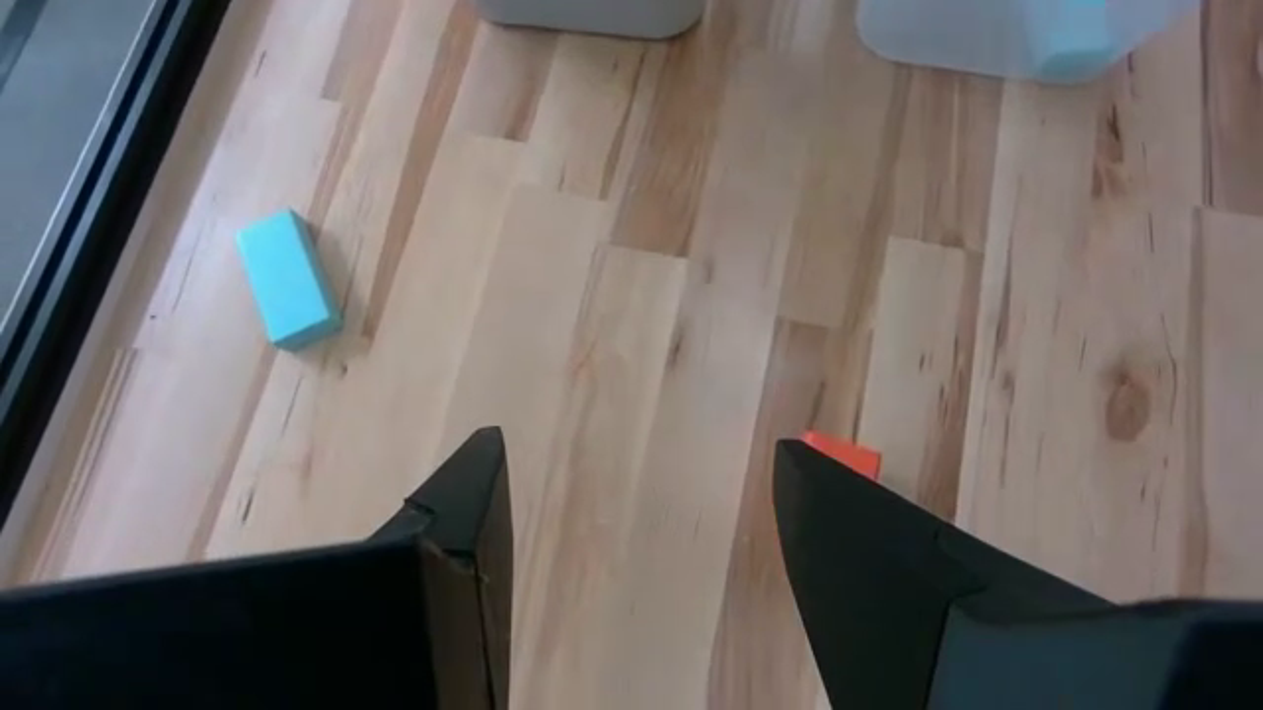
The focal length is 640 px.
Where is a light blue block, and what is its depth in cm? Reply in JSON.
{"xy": [300, 314], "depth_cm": 28.2}
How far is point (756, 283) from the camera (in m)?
0.29
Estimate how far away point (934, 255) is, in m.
0.28
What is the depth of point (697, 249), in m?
0.29
